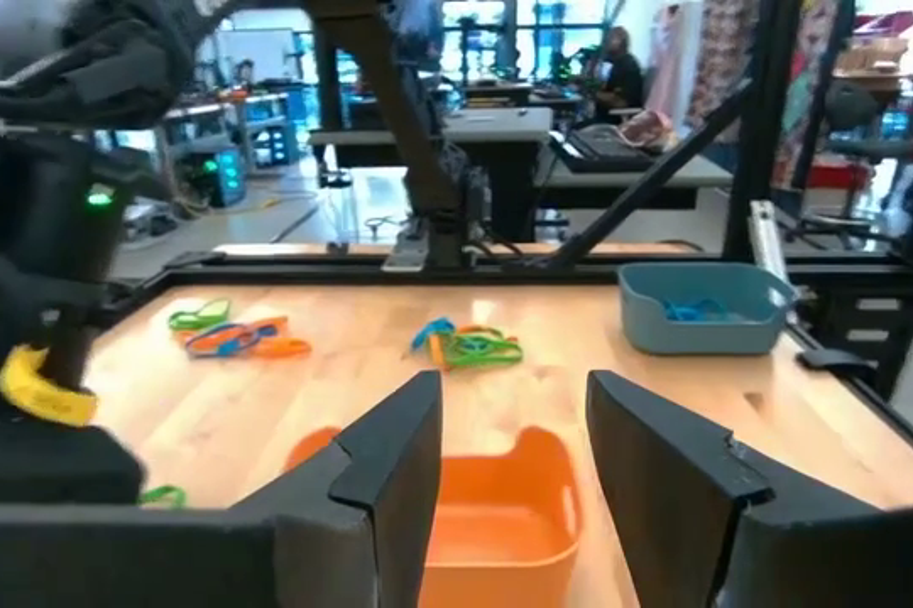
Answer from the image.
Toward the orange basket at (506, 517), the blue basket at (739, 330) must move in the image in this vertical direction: down.
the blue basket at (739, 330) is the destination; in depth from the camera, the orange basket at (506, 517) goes farther
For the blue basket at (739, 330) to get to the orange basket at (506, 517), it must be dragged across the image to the left.
